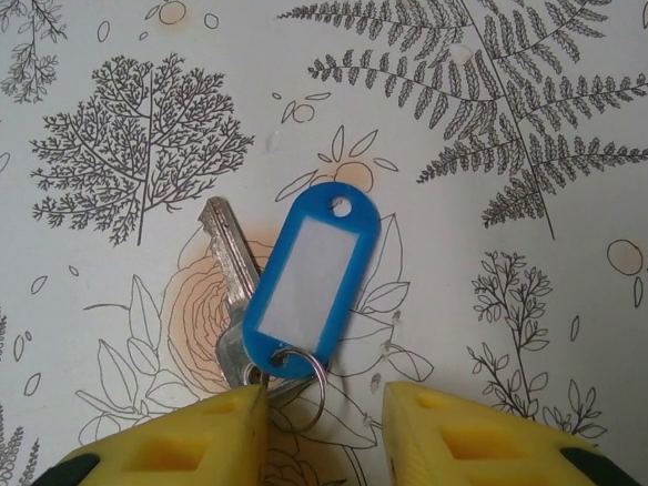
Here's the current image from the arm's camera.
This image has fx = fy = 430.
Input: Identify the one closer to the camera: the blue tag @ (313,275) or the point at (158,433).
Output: Should be the point at (158,433).
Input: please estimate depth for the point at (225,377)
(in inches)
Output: I'd say 4.0 inches.
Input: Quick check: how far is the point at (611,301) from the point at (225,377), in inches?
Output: It comes to 3.6 inches.
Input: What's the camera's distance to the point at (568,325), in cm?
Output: Its depth is about 9.7 centimeters.
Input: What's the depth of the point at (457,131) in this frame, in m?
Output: 0.114 meters from the camera.
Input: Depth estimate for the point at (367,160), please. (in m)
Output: 0.114 meters or so.
